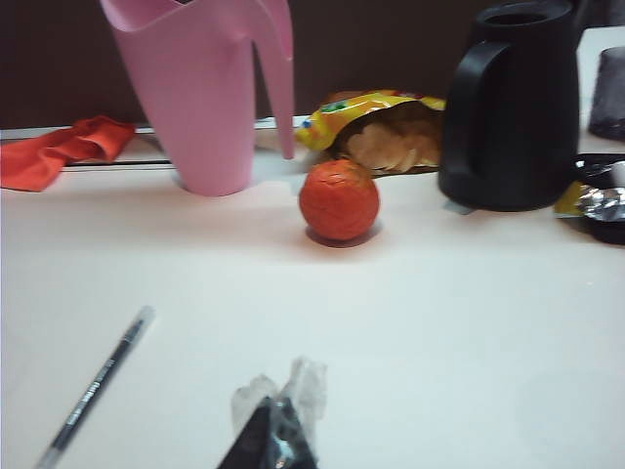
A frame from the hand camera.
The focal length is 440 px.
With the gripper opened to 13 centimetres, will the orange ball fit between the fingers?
Yep.
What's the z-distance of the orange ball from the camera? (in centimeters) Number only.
37.4
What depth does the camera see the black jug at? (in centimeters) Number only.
38.5
